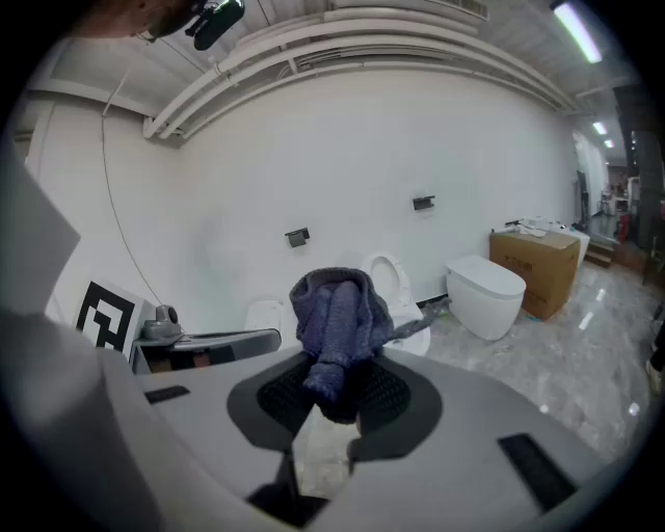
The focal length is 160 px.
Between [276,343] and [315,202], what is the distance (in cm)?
130.5

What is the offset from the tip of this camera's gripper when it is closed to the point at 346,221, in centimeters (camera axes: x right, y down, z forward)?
(10.5, -45.5, 121.9)

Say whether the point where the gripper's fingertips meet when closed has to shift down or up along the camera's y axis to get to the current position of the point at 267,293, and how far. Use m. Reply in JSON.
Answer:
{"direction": "down", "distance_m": 0.213}

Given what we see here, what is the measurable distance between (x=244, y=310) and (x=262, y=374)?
1839mm

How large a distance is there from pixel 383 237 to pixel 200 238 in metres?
1.920

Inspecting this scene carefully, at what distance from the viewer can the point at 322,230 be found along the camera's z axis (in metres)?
1.355

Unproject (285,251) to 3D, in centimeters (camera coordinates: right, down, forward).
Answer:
(-46.7, -15.2, 142.6)

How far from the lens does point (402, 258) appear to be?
140.0 cm

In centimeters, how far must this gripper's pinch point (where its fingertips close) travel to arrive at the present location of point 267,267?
152.3

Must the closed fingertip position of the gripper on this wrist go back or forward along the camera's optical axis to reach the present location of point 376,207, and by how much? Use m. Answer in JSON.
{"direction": "forward", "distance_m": 1.170}

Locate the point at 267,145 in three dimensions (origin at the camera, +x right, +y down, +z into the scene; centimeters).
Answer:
(-60.7, -109.9, 113.8)

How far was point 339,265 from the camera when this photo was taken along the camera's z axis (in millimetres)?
1447

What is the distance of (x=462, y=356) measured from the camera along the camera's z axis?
87.5cm

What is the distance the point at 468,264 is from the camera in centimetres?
113.4

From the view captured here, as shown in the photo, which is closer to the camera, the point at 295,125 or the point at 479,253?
the point at 295,125

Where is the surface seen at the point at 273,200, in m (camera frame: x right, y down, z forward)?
(-0.547, -0.609, 1.285)

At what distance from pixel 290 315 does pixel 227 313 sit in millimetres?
771

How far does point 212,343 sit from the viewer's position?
0.347 feet

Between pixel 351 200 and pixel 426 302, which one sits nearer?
pixel 351 200

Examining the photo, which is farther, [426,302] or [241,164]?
[426,302]

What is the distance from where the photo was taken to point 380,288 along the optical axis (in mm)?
1137

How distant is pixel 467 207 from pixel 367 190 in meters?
1.010

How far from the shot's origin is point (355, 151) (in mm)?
1138

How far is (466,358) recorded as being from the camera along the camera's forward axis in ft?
2.784

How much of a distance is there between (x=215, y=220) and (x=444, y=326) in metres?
2.440
